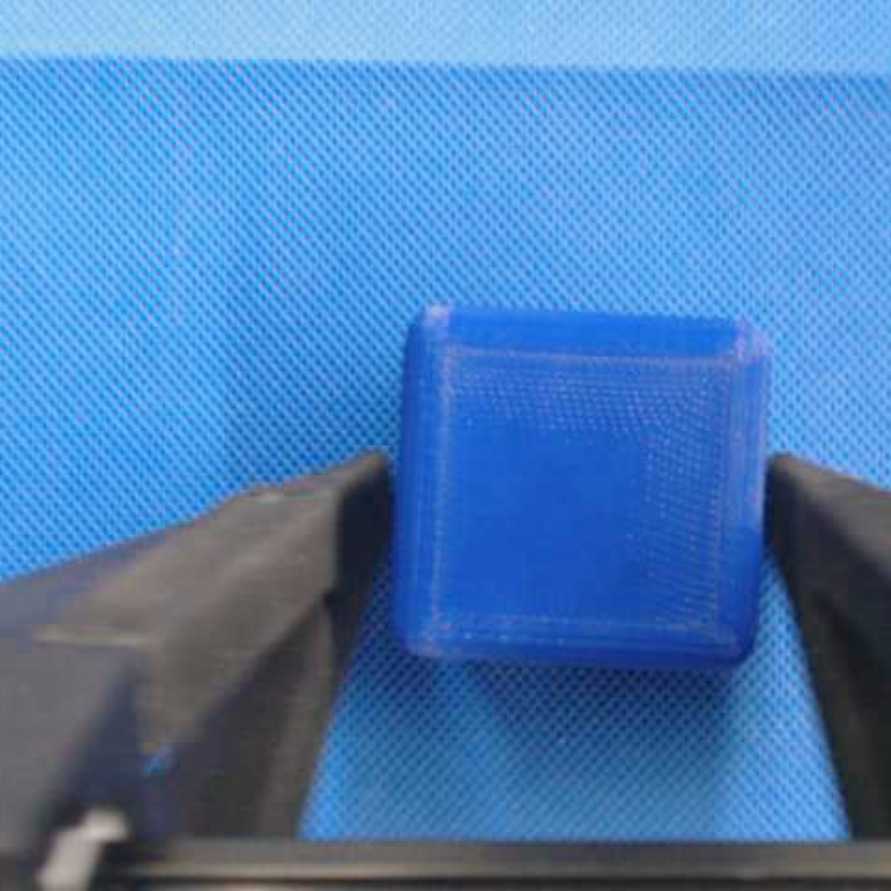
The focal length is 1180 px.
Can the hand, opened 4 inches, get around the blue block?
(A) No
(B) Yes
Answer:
(B) Yes
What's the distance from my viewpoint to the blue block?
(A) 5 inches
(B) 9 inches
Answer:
(A) 5 inches
